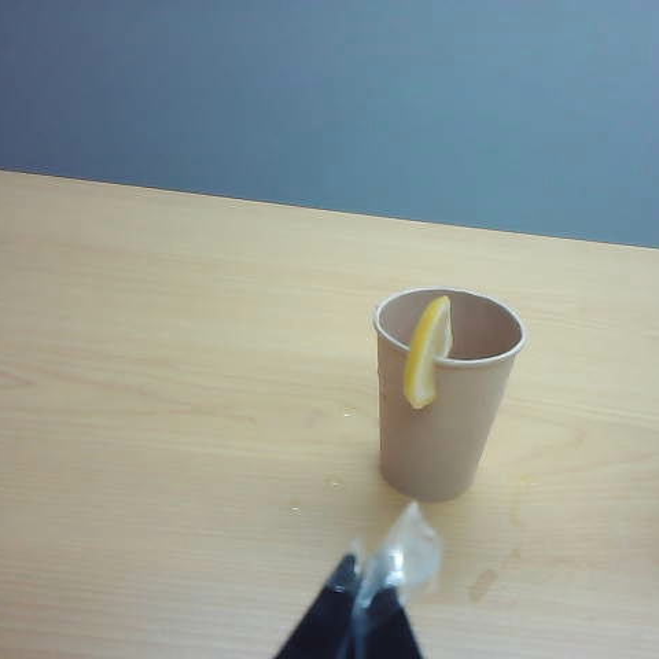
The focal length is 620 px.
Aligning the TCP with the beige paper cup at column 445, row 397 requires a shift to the right.
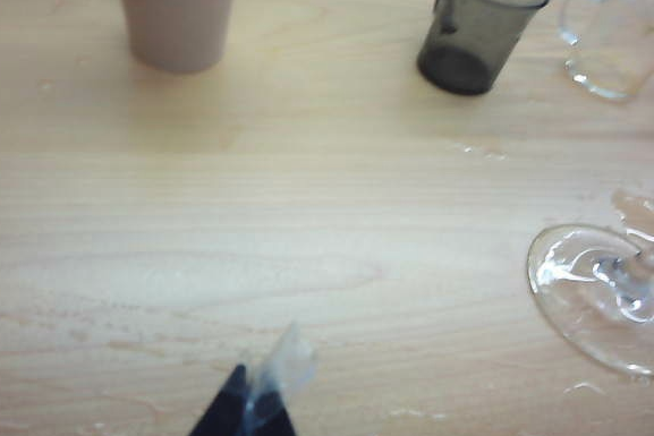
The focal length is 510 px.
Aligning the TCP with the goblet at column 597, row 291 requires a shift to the right.
